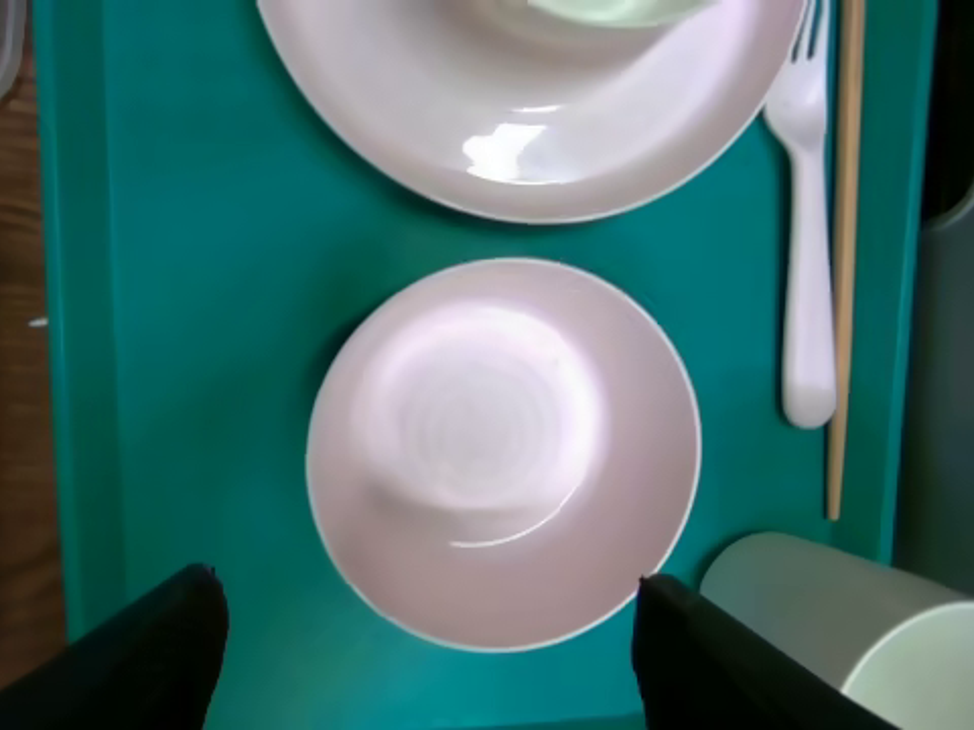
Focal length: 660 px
What forward distance along the gripper's pointing direction separates the fingertips from the teal tray at [234, 240] (centimetres)?
~15.0 centimetres.
Compute the distance between the fingertips and the plate at [540, 118]. Report lengths in centimetres.
~18.2 centimetres.
The cup at [932, 655], relative to the gripper: left side or right side?
Right.
